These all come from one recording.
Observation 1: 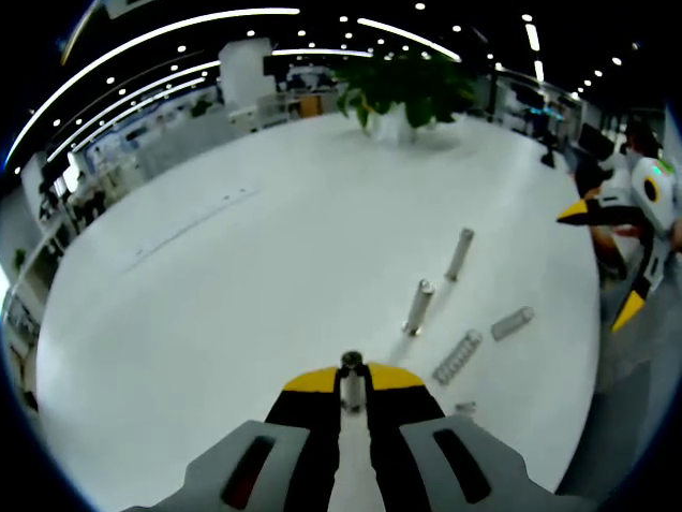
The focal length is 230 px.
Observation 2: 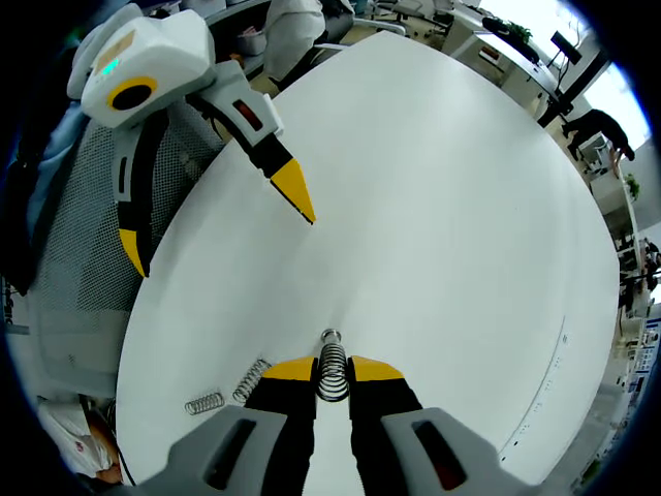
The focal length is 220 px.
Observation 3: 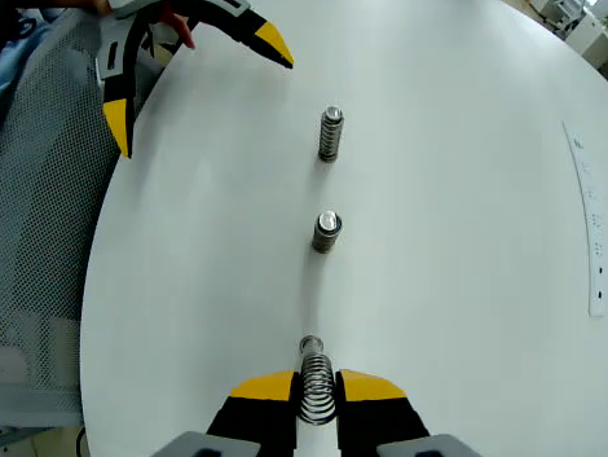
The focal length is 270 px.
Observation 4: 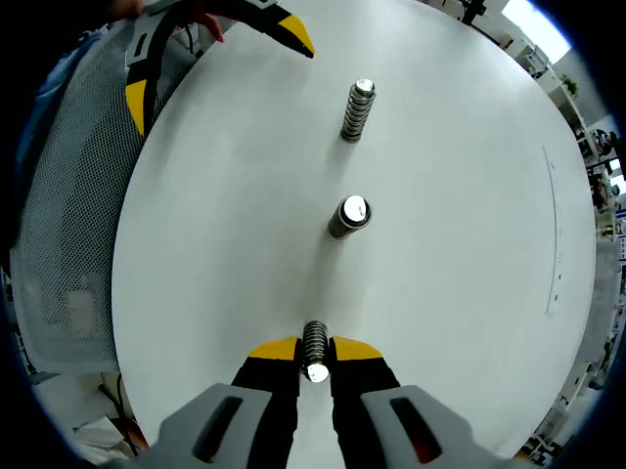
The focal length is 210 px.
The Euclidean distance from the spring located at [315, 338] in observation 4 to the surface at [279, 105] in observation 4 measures 7.3 in.
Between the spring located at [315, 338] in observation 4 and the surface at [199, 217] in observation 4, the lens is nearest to the spring located at [315, 338] in observation 4.
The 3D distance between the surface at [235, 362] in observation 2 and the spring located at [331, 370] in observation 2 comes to 5.1 in.
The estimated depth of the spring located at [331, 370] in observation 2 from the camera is 3.9 in.
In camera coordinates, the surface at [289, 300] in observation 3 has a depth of 7.8 in.
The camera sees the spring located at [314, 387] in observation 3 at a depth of 3.9 in.
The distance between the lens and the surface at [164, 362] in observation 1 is 6.1 in.
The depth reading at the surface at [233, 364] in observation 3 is 7.3 in.
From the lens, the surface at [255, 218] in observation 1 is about 12.6 in away.
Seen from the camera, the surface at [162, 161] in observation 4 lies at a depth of 5.8 in.
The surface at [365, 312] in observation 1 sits 7.7 in from the camera.
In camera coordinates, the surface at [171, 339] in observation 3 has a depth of 7.5 in.
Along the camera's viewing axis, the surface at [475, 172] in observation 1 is 16.8 in out.
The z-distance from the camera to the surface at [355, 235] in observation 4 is 5.7 in.
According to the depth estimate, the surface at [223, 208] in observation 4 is 5.7 in from the camera.
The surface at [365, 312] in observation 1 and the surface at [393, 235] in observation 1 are 4.5 in apart.
